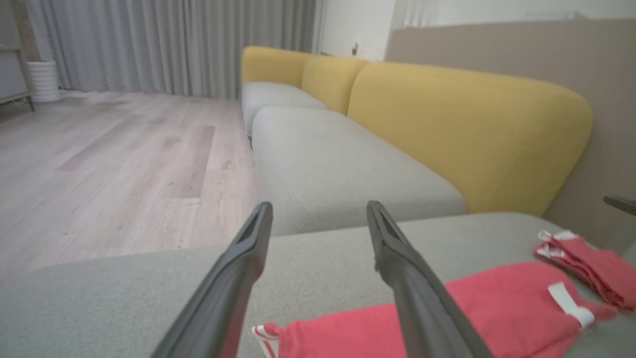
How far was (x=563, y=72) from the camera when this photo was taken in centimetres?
75.1

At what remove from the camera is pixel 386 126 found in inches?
47.41

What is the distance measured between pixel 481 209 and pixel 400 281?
0.83 metres

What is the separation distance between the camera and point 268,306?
11.00 inches

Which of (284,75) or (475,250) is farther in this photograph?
(284,75)

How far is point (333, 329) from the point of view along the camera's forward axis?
0.23 m

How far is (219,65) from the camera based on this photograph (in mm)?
3082

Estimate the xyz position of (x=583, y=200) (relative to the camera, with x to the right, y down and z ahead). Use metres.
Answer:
(0.831, 0.035, 0.715)

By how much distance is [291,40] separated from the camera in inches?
125.95

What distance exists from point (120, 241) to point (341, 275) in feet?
2.86

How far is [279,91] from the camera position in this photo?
197.4cm

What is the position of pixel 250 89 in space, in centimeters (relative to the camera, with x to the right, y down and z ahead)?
(-57.3, -85.0, 205.6)

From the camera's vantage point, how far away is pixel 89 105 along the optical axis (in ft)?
7.25

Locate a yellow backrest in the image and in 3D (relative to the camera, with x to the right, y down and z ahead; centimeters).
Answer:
(467, 129), at (48.8, -19.5, 77.7)

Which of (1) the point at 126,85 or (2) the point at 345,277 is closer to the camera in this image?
(2) the point at 345,277

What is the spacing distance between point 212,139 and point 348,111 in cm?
102.3

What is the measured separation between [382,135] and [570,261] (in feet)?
3.12

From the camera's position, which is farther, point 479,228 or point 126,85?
point 126,85
